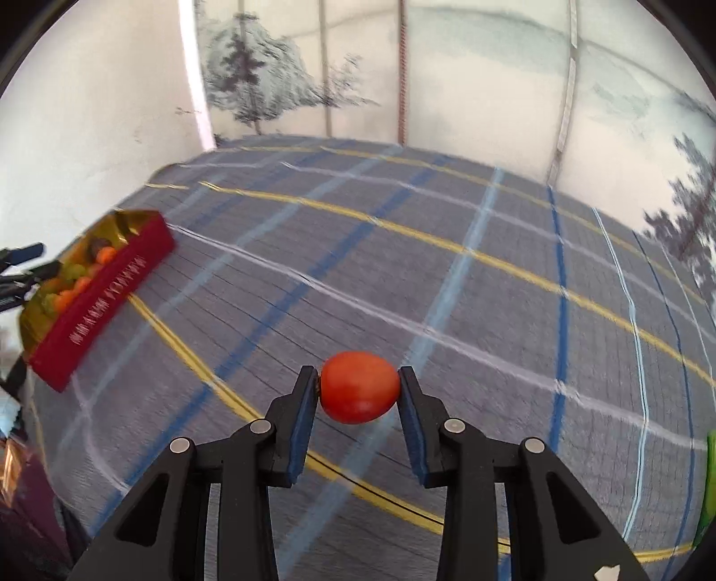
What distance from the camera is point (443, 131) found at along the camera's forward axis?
70.1cm

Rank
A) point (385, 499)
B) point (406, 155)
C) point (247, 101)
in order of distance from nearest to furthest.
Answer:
point (385, 499) < point (406, 155) < point (247, 101)

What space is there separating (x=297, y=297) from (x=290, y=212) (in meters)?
0.148

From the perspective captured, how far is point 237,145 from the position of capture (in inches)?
24.15

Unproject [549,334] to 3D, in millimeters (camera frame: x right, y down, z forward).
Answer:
(155, 25, 181)

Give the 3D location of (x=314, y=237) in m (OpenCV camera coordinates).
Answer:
(-0.042, -0.068, 0.272)

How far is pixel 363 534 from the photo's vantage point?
10.3 centimetres

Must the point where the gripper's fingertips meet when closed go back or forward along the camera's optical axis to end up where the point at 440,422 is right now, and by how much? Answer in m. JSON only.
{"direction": "back", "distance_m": 0.053}

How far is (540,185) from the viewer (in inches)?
15.84

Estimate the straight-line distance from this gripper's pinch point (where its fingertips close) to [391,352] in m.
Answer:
0.055

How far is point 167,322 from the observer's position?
19.9 centimetres

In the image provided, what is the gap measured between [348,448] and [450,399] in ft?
0.221

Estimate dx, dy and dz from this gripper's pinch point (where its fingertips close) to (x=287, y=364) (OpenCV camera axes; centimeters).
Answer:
(-4.6, 0.3, 4.5)

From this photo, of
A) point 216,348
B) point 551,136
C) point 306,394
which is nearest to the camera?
point 306,394

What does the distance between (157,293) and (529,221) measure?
0.447 meters

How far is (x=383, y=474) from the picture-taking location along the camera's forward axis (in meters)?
0.126

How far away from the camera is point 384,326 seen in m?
0.195

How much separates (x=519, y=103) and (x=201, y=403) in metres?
0.904

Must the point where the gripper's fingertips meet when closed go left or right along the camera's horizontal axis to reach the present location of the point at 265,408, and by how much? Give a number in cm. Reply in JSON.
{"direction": "left", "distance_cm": 5.6}

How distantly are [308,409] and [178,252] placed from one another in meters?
0.279

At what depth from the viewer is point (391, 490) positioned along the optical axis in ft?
0.392

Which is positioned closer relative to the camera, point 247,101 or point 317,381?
point 317,381

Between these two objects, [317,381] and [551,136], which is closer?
[317,381]

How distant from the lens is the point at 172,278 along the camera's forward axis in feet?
0.788

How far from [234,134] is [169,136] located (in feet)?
1.577

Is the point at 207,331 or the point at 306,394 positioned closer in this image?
the point at 306,394

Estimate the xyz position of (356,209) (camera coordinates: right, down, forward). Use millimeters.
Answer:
(0, -110, 309)
